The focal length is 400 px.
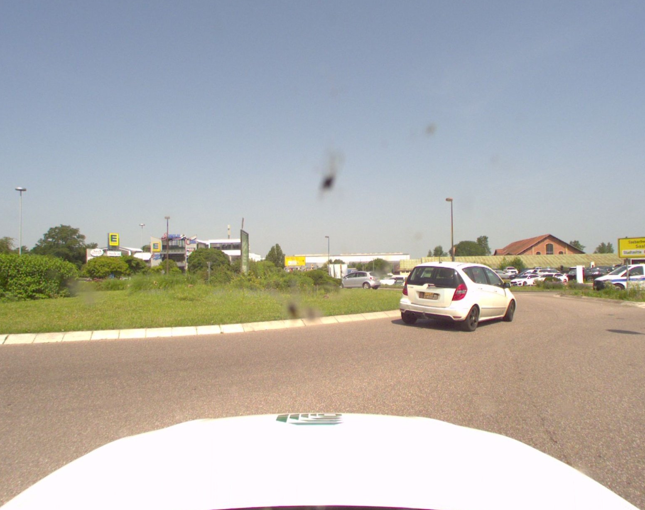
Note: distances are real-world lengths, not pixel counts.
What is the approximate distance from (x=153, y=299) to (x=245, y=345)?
733 cm

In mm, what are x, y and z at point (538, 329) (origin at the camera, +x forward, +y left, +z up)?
(9748, -5061, -1728)

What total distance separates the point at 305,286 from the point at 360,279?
18.8 meters

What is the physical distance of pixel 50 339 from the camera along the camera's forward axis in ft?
24.8

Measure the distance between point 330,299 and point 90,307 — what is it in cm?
785

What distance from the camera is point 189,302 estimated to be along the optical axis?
1247 cm

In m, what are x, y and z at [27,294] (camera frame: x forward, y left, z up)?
(14.27, 10.89, -1.41)

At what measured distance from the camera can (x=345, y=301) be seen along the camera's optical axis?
14.0 metres

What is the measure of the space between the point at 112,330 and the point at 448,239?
109 feet

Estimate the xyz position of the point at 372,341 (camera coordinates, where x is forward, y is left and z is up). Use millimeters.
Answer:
(7726, -927, -1622)

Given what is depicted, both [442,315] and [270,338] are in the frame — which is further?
[442,315]

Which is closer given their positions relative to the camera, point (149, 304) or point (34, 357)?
point (34, 357)

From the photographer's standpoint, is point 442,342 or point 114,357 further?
point 442,342

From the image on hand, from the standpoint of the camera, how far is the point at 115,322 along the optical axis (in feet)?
27.9

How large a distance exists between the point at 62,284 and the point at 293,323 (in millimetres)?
11415

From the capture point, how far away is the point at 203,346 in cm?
707

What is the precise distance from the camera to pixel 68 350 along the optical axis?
674 centimetres

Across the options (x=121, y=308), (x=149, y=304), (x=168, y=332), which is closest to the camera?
(x=168, y=332)

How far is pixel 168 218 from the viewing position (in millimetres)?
45908

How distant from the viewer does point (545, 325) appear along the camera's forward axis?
34.4 ft

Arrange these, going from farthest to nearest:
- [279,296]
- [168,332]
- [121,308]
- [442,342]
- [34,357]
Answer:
[279,296], [121,308], [168,332], [442,342], [34,357]

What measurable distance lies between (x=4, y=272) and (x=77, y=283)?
2.78m

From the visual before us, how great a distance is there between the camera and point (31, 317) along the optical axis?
9.71m
